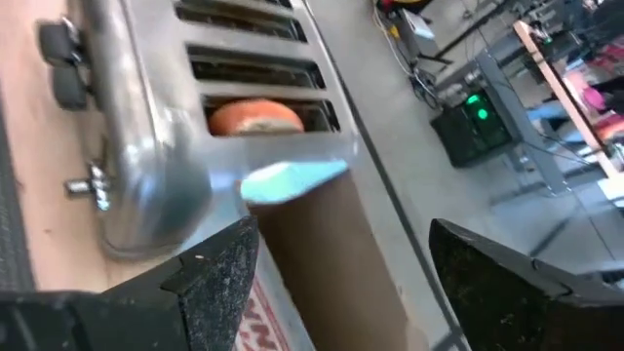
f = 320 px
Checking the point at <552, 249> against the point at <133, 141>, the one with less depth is the point at <133, 141>.
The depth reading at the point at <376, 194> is 1.94 metres.
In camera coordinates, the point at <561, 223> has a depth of 3.52 metres.
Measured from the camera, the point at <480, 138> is 2.50 metres away.
